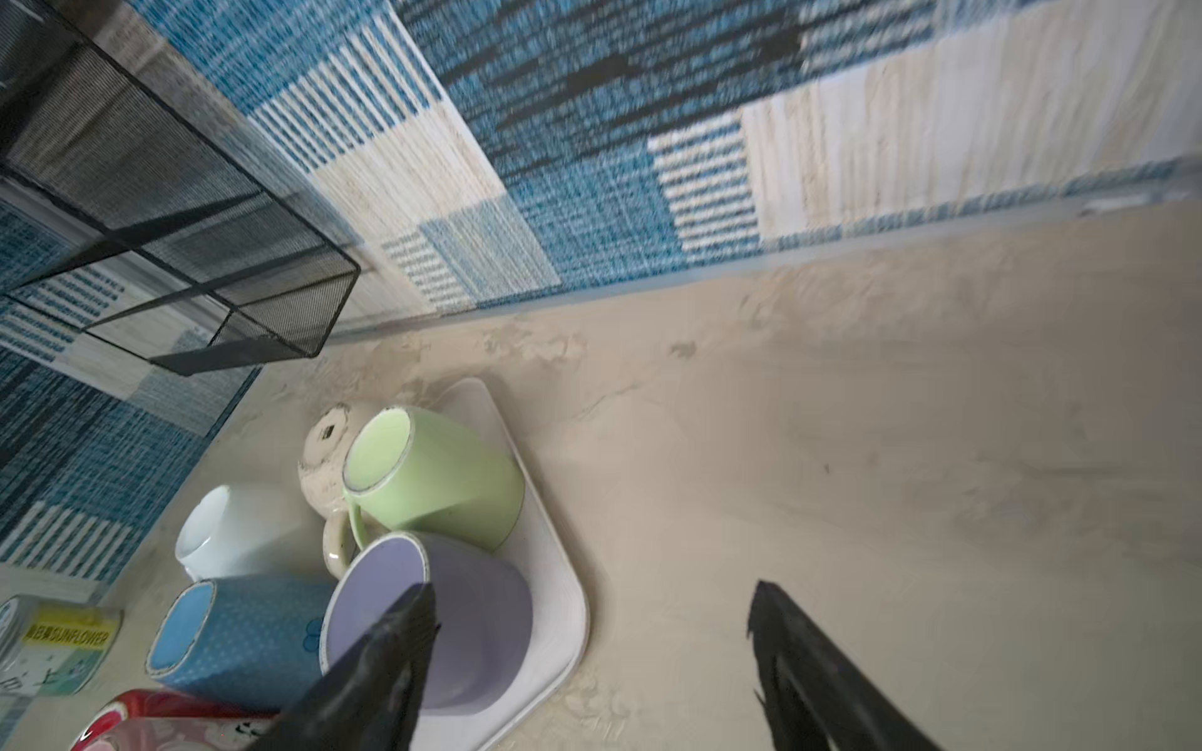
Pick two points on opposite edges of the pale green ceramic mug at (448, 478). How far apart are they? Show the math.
Real size ~ 12.2 cm
Edges: (342, 476), (524, 481)
Apparent size = sqrt((524 - 342)**2 + (481 - 476)**2) = 182 px
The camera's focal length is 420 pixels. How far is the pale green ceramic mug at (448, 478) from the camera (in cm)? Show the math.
Distance = focal length * real size / apparent size = 420 * 12.2 / 182 = 28.2 cm
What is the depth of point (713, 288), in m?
0.36
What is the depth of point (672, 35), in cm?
27.5
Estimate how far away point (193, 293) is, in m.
0.60
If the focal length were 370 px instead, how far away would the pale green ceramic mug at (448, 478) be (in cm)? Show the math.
Distance = focal length * real size / apparent size = 370 * 12.2 / 182 = 24.8 cm
